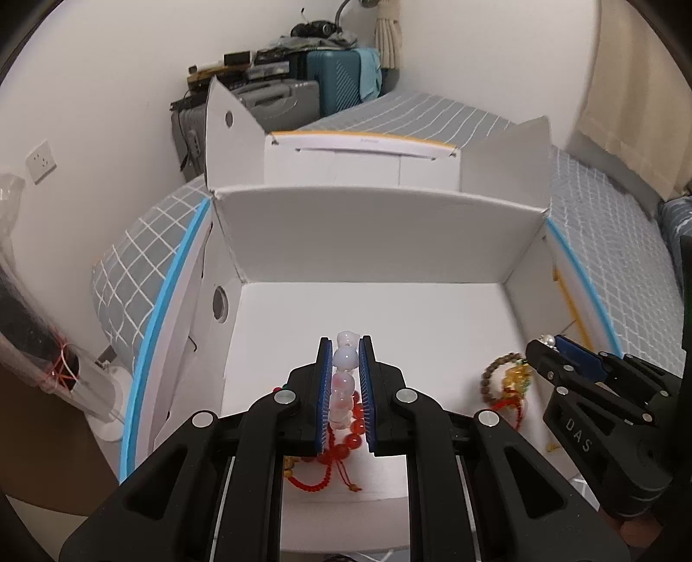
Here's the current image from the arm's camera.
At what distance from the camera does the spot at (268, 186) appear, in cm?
About 19.9 cm

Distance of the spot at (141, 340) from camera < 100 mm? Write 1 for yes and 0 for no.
0

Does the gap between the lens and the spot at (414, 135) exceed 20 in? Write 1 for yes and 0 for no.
1

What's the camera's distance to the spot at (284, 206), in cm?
About 21.4 cm

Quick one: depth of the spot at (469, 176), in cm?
About 39.0 cm

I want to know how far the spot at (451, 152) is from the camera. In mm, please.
About 409 mm

